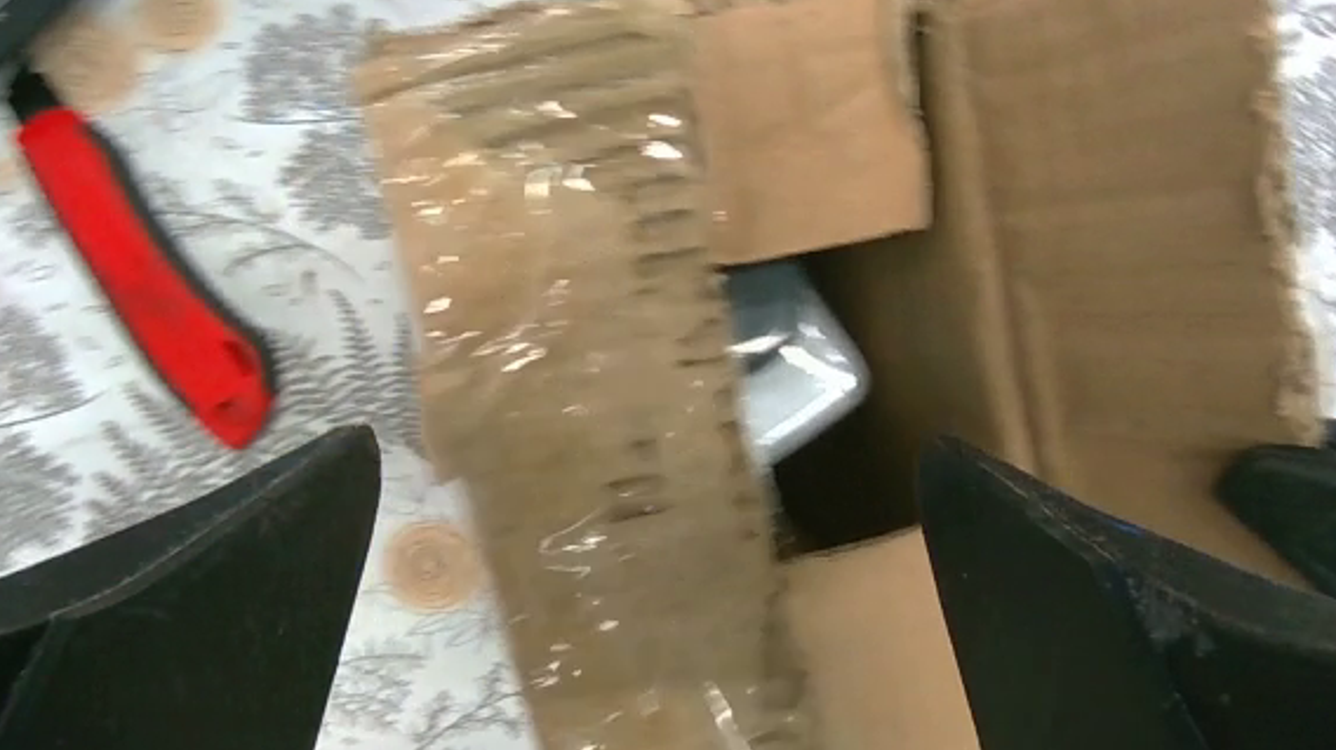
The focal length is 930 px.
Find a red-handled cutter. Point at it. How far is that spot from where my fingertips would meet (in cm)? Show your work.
Where the fingertips would meet: pixel (648, 456), depth ≈ 14.9 cm
Red-handled cutter: pixel (212, 358), depth ≈ 34.4 cm
Ahead = object depth − fingertip depth = 34.4 − 14.9 = 19.5 cm
Right of the fingertips ≈ -16.5 cm
Down from the fingertips ≈ -1.3 cm
Distance = √(ahead² + right² + down²) = √(19.5² + (-16.5)² + (-1.3)²) = 25.6 cm
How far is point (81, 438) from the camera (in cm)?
36.3
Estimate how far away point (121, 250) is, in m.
0.338
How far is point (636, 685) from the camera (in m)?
0.166
